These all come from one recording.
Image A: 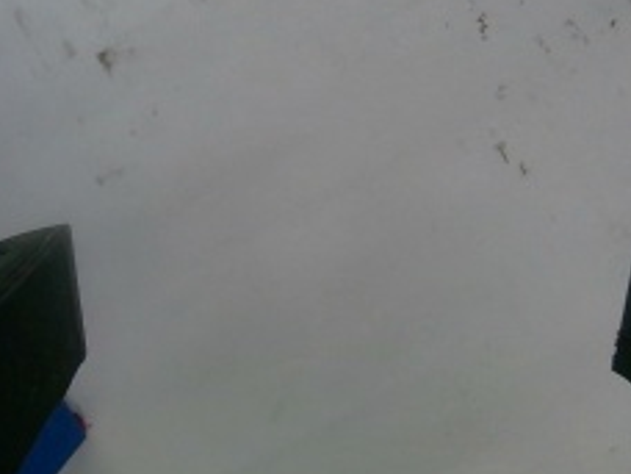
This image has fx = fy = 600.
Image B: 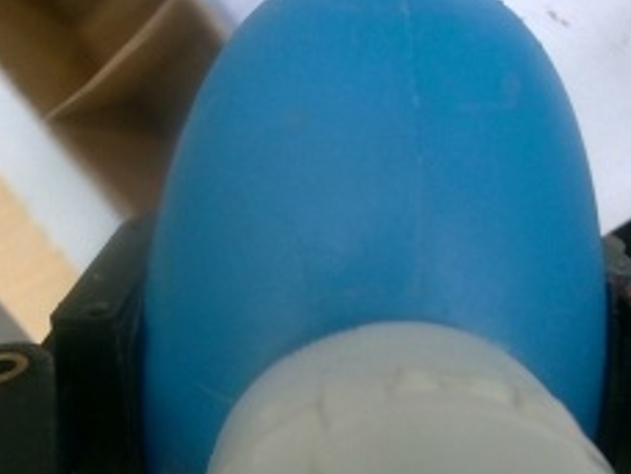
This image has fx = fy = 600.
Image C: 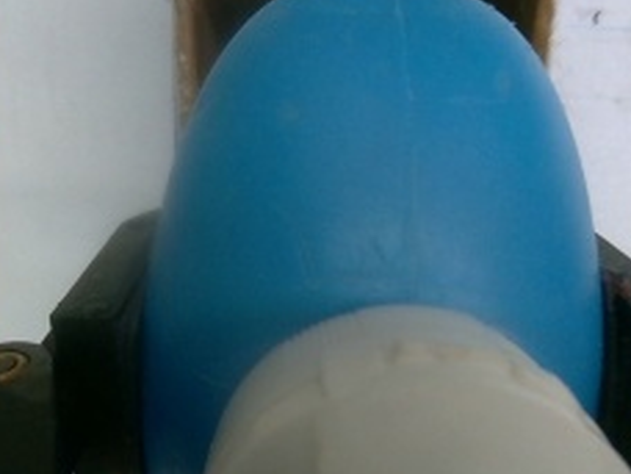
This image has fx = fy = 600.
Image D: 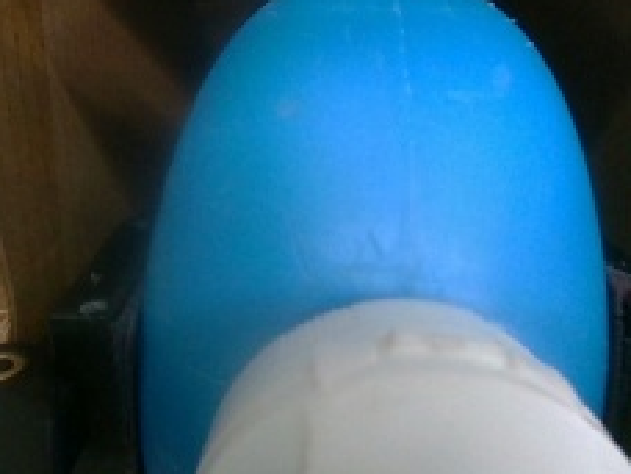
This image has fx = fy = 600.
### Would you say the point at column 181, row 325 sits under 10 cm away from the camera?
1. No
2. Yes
2

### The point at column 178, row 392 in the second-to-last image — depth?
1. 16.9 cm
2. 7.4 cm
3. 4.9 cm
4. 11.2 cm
2

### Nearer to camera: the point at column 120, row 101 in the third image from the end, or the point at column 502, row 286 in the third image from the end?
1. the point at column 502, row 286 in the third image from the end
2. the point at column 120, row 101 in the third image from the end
1

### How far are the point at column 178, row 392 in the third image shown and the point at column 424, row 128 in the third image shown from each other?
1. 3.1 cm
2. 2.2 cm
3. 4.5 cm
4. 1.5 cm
3

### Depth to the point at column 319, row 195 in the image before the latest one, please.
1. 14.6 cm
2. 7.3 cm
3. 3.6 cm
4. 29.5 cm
2

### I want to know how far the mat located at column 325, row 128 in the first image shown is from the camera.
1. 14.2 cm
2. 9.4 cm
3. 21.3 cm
3

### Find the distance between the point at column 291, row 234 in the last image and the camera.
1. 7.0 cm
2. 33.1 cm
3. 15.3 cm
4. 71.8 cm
1

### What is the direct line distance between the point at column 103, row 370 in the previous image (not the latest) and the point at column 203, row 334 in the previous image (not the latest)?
1.4 cm.

